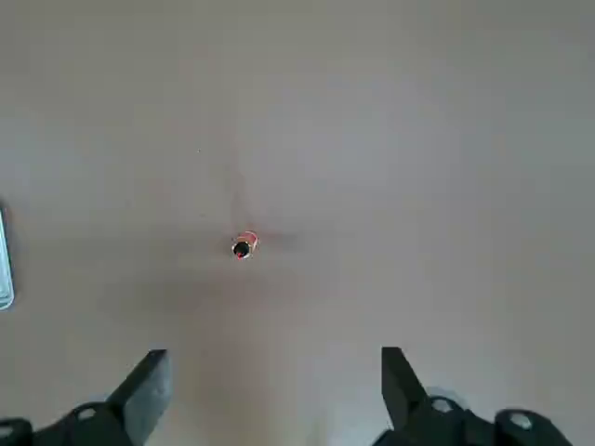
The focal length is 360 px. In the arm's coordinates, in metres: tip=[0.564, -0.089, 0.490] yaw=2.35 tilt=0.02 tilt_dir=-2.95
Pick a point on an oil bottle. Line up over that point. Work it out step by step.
Oil bottle: pixel (243, 246)
Going straight down, the gripper lands at: (291, 228)
Error right in the image ≈ -0.074 m
Error up in the image ≈ -0.018 m
Image right, in the arm's axes = (cos(yaw), sin(yaw)) = (cos(2.35), sin(2.35)) = (-0.703, 0.711)
Image up, in the arm's axes = (-sin(yaw), cos(yaw)) = (-0.711, -0.703)
Move = error right * image right + error up * image up = -0.074 * (-0.703, 0.711) + (-0.018) * (-0.711, -0.703) = (0.065, -0.040) m
Goal = tip + move = (0.564, -0.089) + (0.065, -0.040) = (0.629, -0.129) m
Distance to move = sqrt(0.065^2 + (-0.040)^2) = 0.076 m
Lined up to begin with (within 0.02 m)? 0.076 >= 0.02, so no
